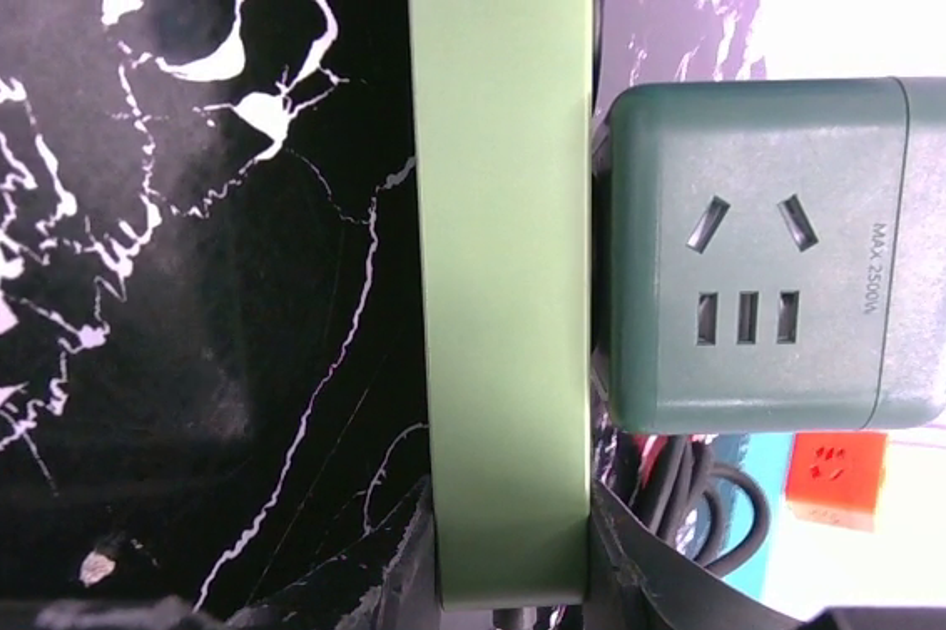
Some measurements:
Q: How far the fingers are from the green strip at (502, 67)? Round it. Write numbers in words.
A: Nine centimetres.
